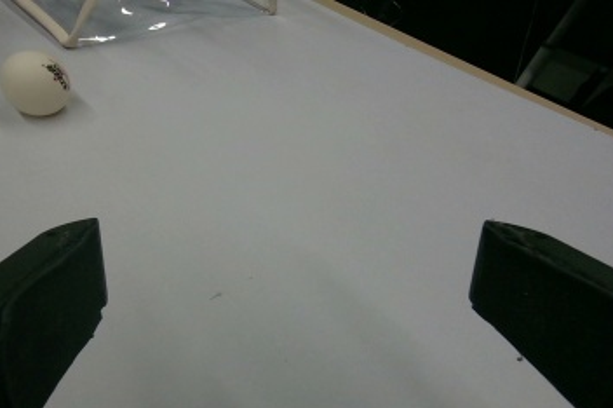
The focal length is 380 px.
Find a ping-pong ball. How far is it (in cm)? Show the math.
Position in the image: (33, 79)
Edge pixels: (35, 51), (35, 115)
Span in pixels = 115 - 51 = 64 px
True span ~ 3.8 cm
Depth = focal length * true span / span in pixels = 380 * 3.8 / 64 = 22.6 cm
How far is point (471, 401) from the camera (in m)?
0.157
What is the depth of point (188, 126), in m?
0.263
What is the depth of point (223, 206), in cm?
21.4
